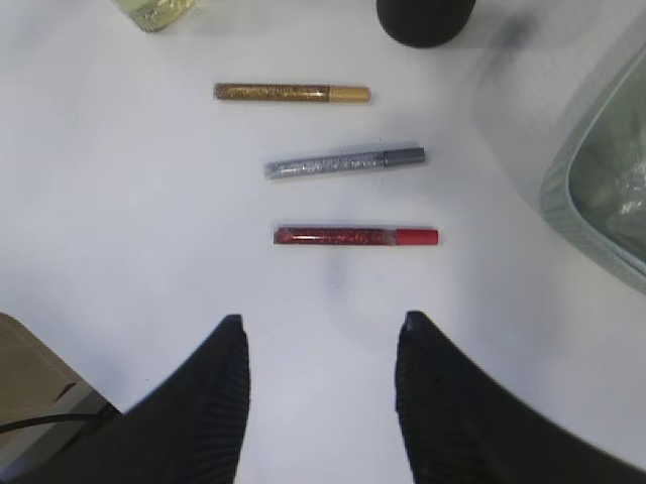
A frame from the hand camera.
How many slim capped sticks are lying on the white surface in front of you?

There are three slim capped sticks on the white surface.

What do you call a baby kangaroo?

A joey

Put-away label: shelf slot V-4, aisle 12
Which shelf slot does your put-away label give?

The label gives shelf slot V-4.

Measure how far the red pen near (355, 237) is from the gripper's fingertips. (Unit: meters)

0.272

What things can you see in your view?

I can see gold, silver and red glittery pen-like tubes, a green container, part of a black round object, part of a clear yellowish object, a brown box, a black cable and my dark gripper fingers.

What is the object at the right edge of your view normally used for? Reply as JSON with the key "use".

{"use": "holding or storing things"}

